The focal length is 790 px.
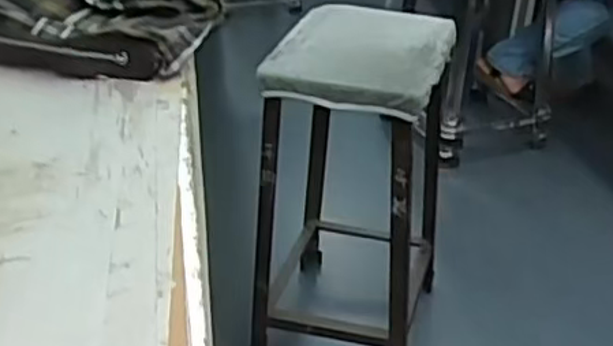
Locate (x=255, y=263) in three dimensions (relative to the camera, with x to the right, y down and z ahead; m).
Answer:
(-0.083, 0.149, 1.298)

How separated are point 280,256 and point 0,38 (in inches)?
36.87

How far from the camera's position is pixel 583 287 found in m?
1.747

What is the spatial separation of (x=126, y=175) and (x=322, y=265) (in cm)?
108.9

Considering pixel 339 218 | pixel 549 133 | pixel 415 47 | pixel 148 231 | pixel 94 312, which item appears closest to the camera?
pixel 94 312

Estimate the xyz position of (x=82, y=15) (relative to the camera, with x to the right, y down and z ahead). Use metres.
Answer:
(-0.194, -0.136, 0.701)

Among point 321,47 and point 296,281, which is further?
point 296,281

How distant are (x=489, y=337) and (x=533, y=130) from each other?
0.617 meters

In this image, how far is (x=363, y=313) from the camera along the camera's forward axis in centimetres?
156.2

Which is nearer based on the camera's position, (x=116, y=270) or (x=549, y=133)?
(x=116, y=270)

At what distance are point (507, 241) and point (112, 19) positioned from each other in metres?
1.274

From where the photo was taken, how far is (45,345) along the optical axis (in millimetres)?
372

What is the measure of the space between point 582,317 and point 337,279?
0.561 meters

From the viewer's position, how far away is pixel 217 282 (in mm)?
1309

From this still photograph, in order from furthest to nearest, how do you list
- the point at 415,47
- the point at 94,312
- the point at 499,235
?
1. the point at 499,235
2. the point at 415,47
3. the point at 94,312

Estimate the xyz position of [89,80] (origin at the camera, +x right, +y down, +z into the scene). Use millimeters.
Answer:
(-167, -72, 621)

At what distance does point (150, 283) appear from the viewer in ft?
1.346

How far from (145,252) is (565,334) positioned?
4.571 feet

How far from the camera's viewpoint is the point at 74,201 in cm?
47.8

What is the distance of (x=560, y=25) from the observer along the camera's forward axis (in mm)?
1896

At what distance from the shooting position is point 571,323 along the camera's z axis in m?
1.663

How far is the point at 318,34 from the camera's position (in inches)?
47.55

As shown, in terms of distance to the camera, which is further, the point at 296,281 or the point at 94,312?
the point at 296,281
